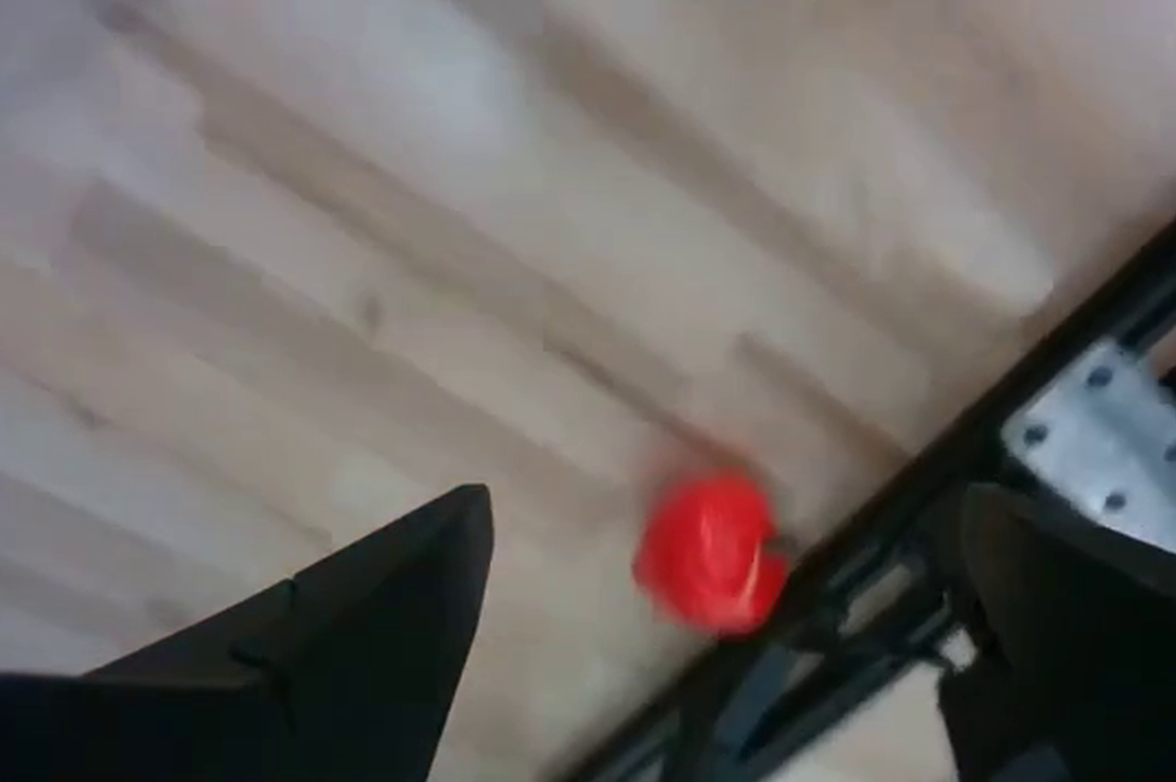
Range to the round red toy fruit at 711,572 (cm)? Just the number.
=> 26.9
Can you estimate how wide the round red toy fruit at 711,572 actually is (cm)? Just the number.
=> 5.9
